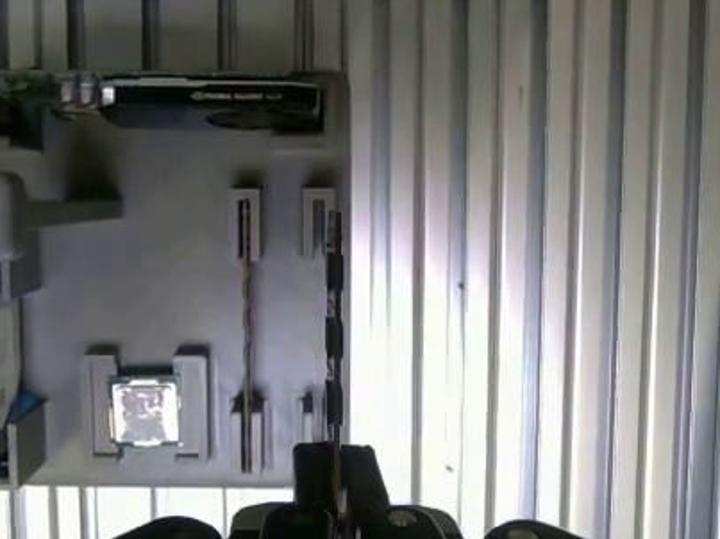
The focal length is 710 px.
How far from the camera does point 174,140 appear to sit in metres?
0.344

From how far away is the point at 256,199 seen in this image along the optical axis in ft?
1.100

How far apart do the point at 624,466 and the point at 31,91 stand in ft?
1.141

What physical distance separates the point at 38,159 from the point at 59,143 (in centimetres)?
1.4

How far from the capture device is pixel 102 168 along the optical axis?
0.343 m

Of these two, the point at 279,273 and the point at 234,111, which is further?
the point at 279,273

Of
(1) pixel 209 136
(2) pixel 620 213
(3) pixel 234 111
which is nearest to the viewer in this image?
(3) pixel 234 111

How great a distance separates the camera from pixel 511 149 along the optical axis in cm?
36.6

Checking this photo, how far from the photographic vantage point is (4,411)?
328 millimetres

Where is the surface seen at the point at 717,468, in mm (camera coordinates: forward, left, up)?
(397, -188, -105)

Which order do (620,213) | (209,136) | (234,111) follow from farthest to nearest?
(620,213), (209,136), (234,111)

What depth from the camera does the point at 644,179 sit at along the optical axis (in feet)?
1.230

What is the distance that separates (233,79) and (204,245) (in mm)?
102

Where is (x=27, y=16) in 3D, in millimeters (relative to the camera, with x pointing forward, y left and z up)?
(339, 169, 129)

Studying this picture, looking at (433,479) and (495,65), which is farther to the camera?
(433,479)

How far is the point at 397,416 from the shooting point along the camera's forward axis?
0.376m

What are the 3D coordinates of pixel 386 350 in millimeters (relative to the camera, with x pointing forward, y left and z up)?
(371, -13, -42)

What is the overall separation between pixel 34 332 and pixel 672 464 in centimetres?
34.2

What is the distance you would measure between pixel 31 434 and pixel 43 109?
0.163 m

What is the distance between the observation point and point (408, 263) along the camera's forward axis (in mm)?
367

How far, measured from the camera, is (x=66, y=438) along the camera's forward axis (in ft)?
1.171

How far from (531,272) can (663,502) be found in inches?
5.70

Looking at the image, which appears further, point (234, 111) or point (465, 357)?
point (465, 357)
